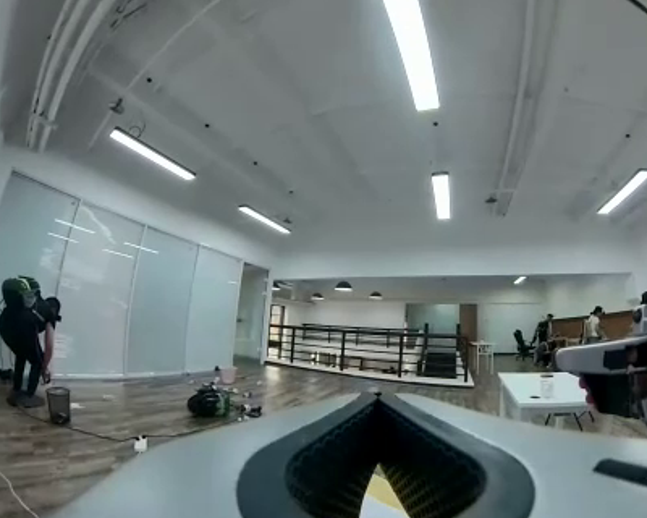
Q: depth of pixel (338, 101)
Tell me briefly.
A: That's 2.83 metres.
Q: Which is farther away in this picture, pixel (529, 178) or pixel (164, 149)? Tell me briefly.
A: Pixel (164, 149) sits farther back.
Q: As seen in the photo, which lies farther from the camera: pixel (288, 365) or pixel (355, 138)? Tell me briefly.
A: pixel (288, 365)
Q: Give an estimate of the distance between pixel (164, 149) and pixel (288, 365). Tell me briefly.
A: They're about 4.94 metres apart.
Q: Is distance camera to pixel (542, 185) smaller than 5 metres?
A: Yes.
